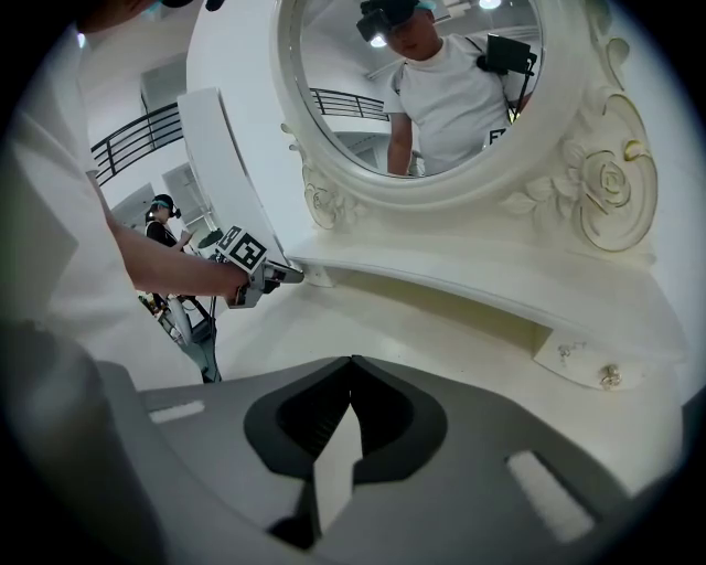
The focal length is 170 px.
Input: Please tell me the depth of pixel (x=351, y=313) as seen from the camera. Roughly is fine. Tell me briefly.
Output: Somewhere near 316mm.
Input: depth of pixel (x=226, y=242)
Roughly is fine. Tell me briefly.
Output: About 272mm.
Input: Between pixel (x=437, y=211) and pixel (x=474, y=294), which is further from where the shot was taken? Tell me briefly.
Output: Pixel (x=437, y=211), I'd say.
